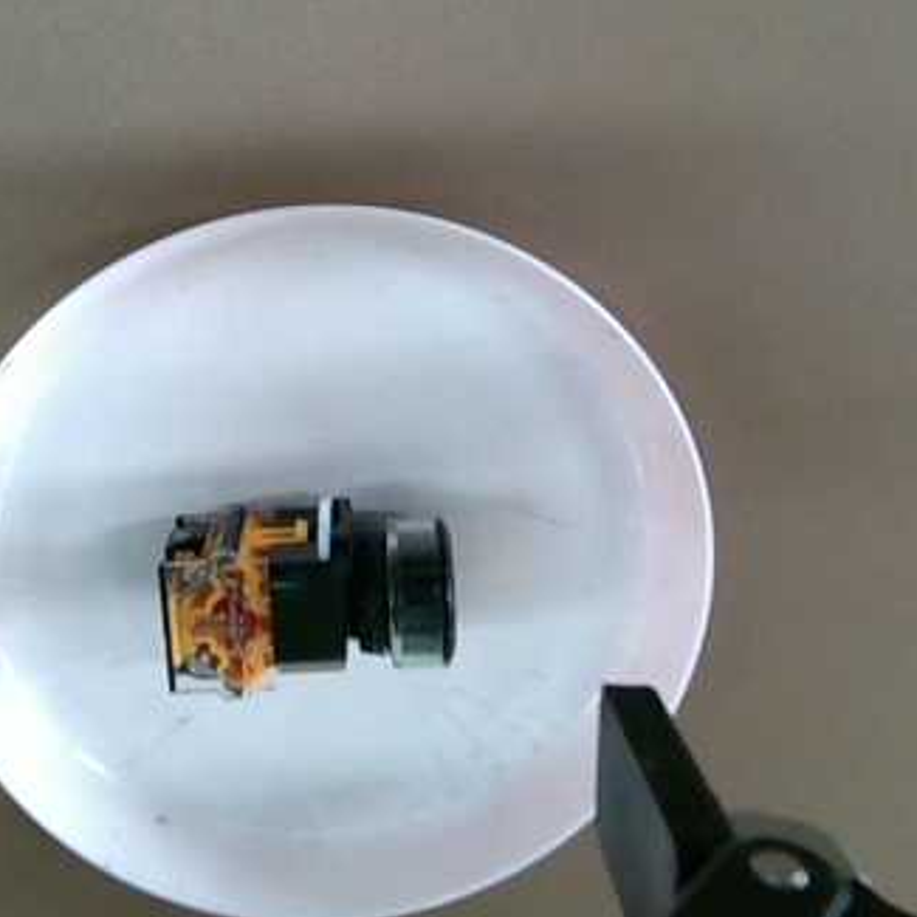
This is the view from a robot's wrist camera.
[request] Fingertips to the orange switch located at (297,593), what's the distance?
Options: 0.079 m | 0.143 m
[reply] 0.079 m
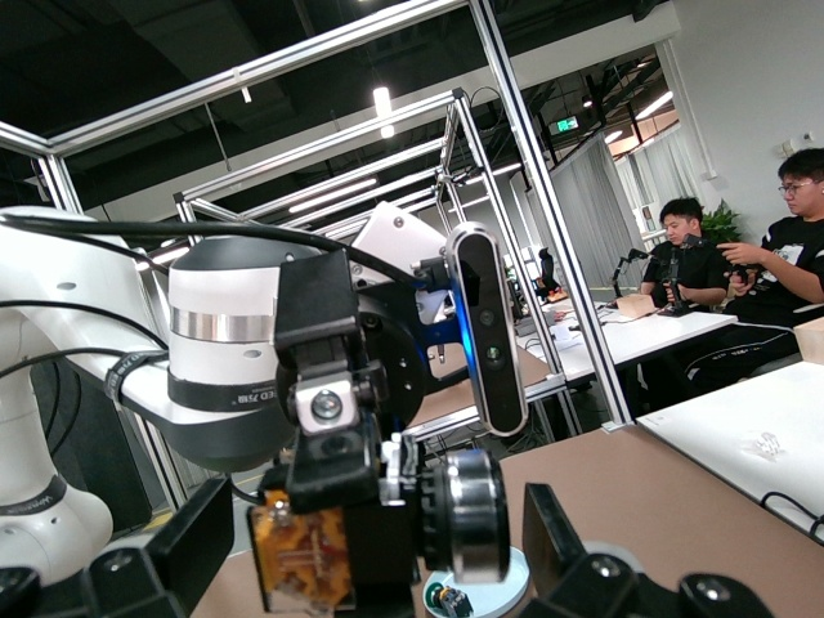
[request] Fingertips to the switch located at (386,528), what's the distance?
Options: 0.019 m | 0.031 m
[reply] 0.019 m
